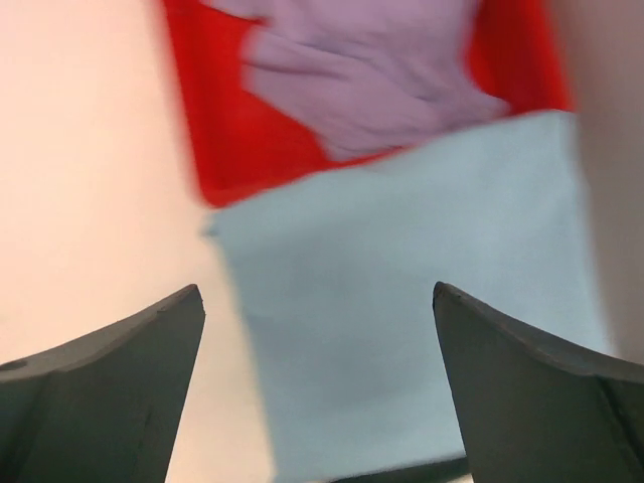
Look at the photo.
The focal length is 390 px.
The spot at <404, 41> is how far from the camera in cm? About 33.4cm
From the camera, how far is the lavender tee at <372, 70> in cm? About 33.7cm
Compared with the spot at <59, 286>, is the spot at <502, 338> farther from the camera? No
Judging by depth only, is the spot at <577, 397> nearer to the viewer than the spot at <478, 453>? Yes
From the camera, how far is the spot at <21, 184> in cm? About 37.1cm
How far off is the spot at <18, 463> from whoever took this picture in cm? About 6.2cm
